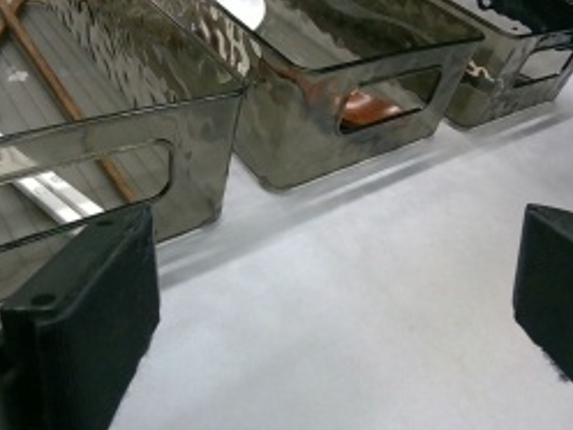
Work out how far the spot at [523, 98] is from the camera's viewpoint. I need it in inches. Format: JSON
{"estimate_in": 15.4}

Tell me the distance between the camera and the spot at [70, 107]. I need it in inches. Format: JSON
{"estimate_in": 10.9}

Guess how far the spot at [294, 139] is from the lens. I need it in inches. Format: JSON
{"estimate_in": 9.9}

